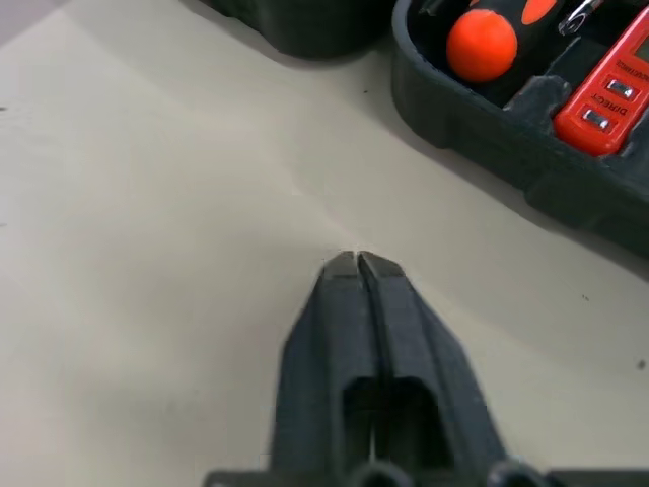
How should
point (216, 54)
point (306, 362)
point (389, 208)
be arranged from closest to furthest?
point (306, 362)
point (389, 208)
point (216, 54)

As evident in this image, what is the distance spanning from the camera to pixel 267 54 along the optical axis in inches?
5.70

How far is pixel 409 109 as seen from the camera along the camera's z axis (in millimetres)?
118

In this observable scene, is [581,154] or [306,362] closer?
[306,362]

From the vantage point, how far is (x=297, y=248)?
0.11 m

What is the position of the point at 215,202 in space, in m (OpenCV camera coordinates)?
(-0.034, -0.013, 0.123)

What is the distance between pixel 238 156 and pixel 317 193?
0.099 feet

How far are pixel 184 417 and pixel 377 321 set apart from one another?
0.06 metres

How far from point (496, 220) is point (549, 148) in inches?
0.97

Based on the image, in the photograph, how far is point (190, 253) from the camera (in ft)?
0.38

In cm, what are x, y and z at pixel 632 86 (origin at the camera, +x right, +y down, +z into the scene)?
(8.4, -4.4, 10.9)

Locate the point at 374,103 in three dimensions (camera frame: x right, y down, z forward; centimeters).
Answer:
(1.6, -4.7, 13.3)

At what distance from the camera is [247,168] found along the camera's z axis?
127 millimetres

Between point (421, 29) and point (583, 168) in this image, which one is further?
point (421, 29)

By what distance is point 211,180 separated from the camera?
12.7 cm

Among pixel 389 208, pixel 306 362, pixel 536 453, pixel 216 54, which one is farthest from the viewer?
pixel 216 54

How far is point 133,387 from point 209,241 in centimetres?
4.3

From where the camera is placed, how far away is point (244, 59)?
0.475 feet

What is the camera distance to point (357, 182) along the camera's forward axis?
0.397 feet

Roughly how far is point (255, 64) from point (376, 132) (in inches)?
2.10

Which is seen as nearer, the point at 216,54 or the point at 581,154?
the point at 581,154

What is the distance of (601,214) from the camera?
0.10m

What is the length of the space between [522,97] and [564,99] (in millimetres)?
12
